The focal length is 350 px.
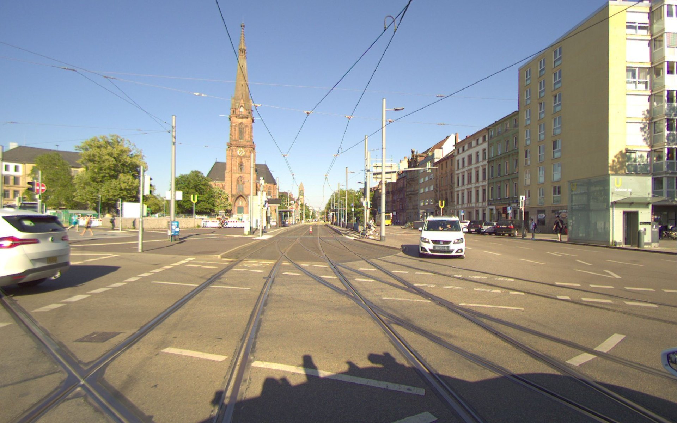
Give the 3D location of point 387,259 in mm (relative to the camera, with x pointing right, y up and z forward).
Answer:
(1719, -1628, 12917)

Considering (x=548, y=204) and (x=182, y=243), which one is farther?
(x=548, y=204)

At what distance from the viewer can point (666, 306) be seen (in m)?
6.05

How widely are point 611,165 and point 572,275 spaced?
33851 millimetres

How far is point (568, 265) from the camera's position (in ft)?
35.9

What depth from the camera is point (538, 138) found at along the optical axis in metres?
45.3

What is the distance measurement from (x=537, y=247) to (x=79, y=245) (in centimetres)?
1801

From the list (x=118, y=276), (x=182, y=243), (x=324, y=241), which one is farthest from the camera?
(x=324, y=241)

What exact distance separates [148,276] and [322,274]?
4479 millimetres

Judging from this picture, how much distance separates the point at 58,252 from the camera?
6.50 metres

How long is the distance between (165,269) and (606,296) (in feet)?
35.9

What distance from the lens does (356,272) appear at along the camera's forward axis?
31.7 feet

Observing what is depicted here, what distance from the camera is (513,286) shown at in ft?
25.0

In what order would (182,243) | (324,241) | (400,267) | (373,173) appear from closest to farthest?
(400,267), (182,243), (324,241), (373,173)

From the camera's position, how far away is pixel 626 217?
21897 mm

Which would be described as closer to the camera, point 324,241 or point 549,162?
point 324,241

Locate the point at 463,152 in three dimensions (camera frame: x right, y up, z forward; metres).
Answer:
(24.11, 11.60, 68.40)

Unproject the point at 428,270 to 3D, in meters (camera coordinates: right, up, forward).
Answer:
(2.54, -1.59, 10.15)

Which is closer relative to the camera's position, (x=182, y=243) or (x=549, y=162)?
(x=182, y=243)

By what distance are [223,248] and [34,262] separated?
9710mm

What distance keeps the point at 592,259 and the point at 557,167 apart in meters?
34.4

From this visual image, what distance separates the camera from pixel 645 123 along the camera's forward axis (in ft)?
116

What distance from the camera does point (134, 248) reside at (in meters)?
16.2
